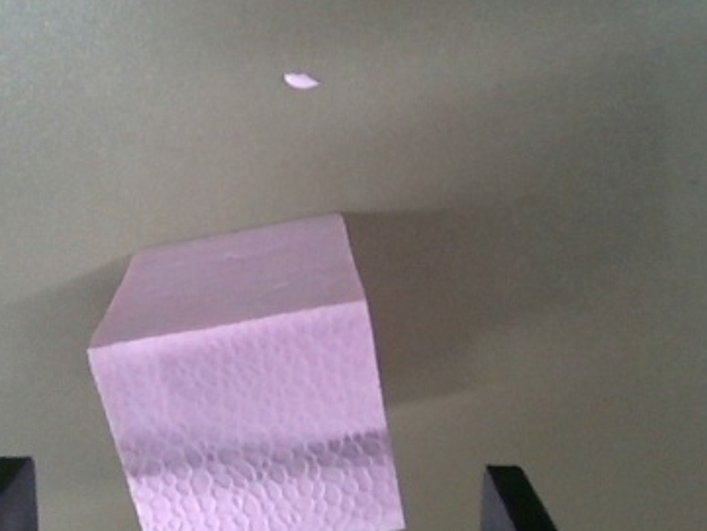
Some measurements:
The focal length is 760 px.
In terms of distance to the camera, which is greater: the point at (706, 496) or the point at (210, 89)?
point at (706, 496)
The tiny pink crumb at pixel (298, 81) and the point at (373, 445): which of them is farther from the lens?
tiny pink crumb at pixel (298, 81)
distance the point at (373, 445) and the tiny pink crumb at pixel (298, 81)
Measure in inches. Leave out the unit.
3.8
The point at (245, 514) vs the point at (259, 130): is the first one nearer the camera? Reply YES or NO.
YES.
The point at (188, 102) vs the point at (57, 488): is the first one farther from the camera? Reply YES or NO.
NO.
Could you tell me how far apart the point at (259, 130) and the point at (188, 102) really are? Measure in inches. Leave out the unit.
0.8
